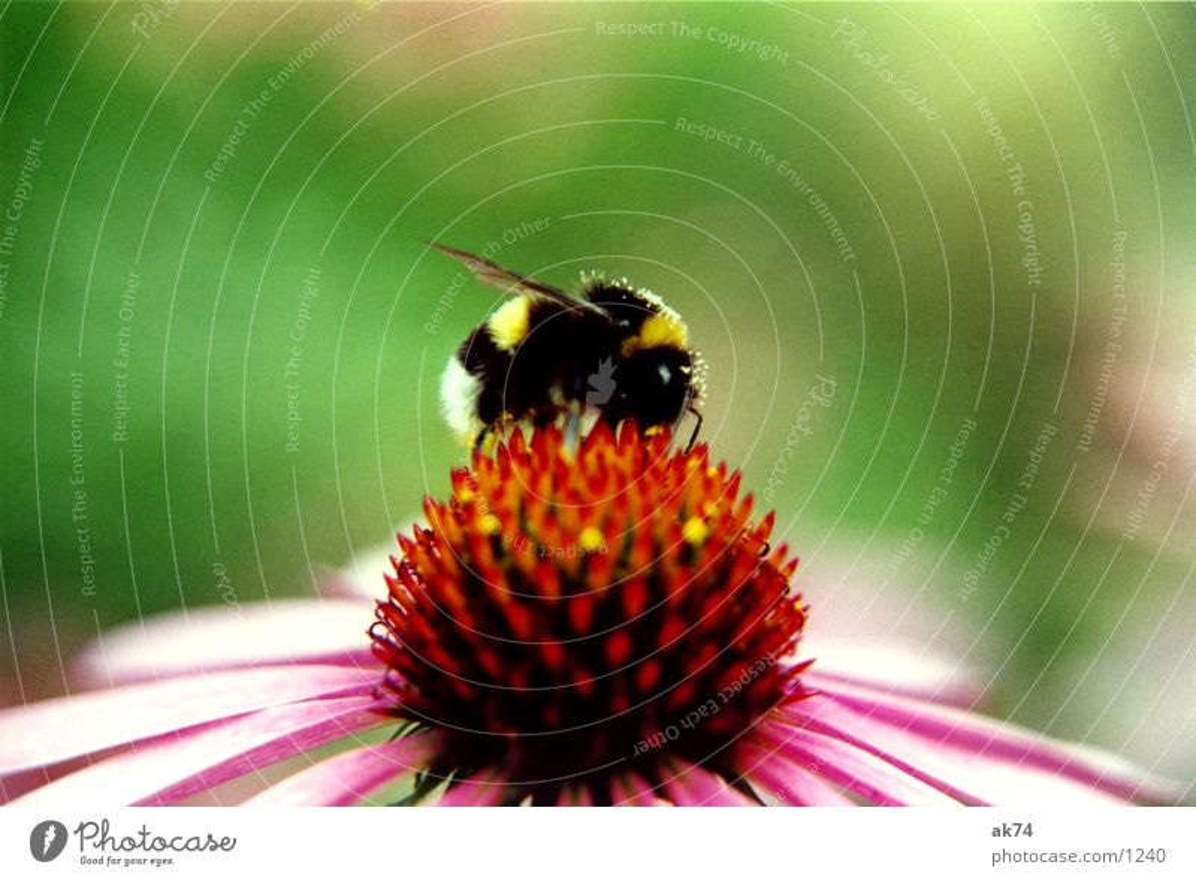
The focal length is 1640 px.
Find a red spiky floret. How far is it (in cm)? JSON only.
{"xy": [589, 611], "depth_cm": 11.4}
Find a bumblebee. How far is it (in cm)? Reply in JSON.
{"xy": [570, 359], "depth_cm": 11.9}
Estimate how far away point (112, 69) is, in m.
0.131
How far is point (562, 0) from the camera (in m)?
0.132
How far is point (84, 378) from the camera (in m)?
0.132
